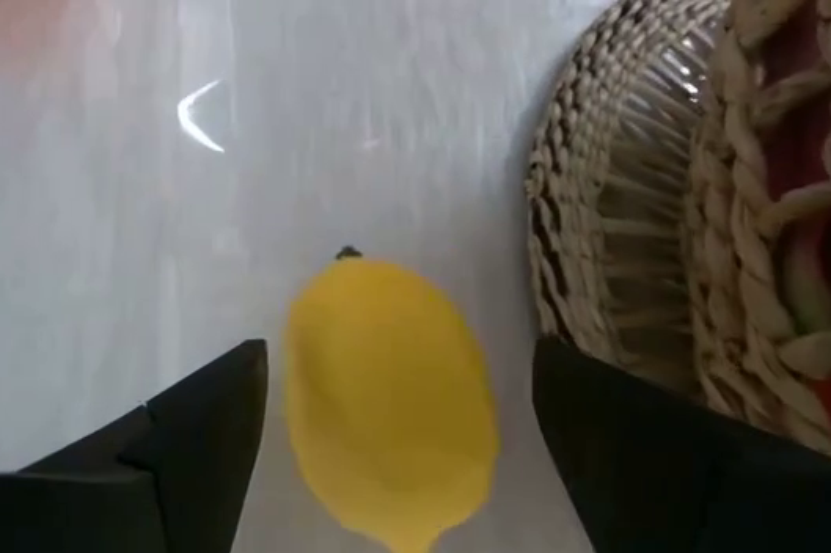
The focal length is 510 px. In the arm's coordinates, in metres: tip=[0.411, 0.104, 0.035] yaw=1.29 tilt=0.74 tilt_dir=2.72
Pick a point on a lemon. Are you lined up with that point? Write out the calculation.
Lemon: at (388, 398)
Spot straight below the gripper: (411, 365)
Gap right in the picture ≈ -0.005 m
Gap up in the picture ≈ -0.007 m
Picture right, in the arm's axes = (cos(yaw), sin(yaw)) = (cos(1.29), sin(1.29)) = (0.277, 0.961)
Picture up, in the arm's axes = (-sin(yaw), cos(yaw)) = (-0.961, 0.277)
Move = gap right * picture right + gap up * picture up = -0.005 * (0.277, 0.961) + (-0.007) * (-0.961, 0.277) = (0.005, -0.007) m
Target = tip + move = (0.411, 0.104) + (0.005, -0.007) = (0.416, 0.097) m
Distance to move = sqrt(0.005^2 + (-0.007)^2) = 0.009 m
Lined up (within 0.02 m)? 0.009 < 0.02, so yes
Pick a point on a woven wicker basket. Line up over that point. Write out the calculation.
Woven wicker basket: at (611, 148)
Spot straight below the gripper: (411, 365)
Gap right in the picture ≈ 0.085 m
Gap up in the picture ≈ 0.090 m
Picture right, in the arm's axes = (cos(yaw), sin(yaw)) = (cos(1.29), sin(1.29)) = (0.277, 0.961)
Picture up, in the arm's axes = (-sin(yaw), cos(yaw)) = (-0.961, 0.277)
Move = gap right * picture right + gap up * picture up = 0.085 * (0.277, 0.961) + 0.090 * (-0.961, 0.277) = (-0.063, 0.107) m
Target = tip + move = (0.411, 0.104) + (-0.063, 0.107) = (0.348, 0.211) m
Distance to move = sqrt((-0.063)^2 + 0.107^2) = 0.124 m
Lined up before the move (within 0.02 m)? 0.124 >= 0.02, so no
